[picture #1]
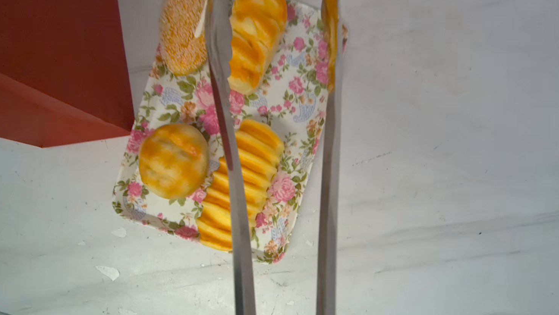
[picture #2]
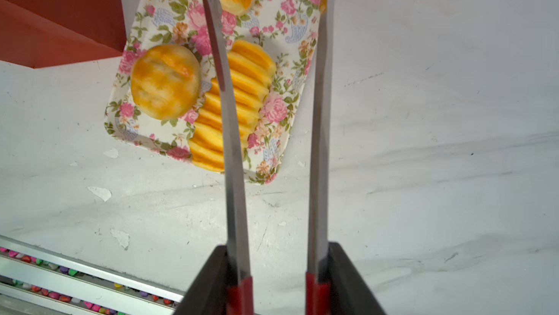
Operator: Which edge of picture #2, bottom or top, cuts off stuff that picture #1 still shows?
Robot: top
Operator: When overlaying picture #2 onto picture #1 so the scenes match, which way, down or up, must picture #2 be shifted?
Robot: down
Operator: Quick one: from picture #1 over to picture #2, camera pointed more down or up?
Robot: down
